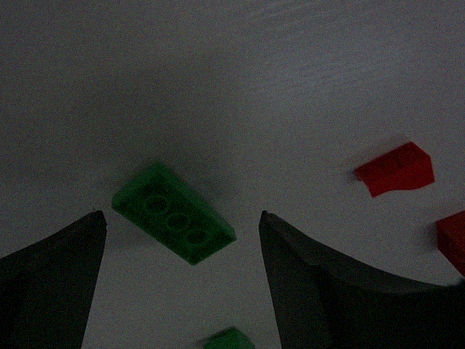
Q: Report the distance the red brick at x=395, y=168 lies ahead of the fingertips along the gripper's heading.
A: 0.029 metres
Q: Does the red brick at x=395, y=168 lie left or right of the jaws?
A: right
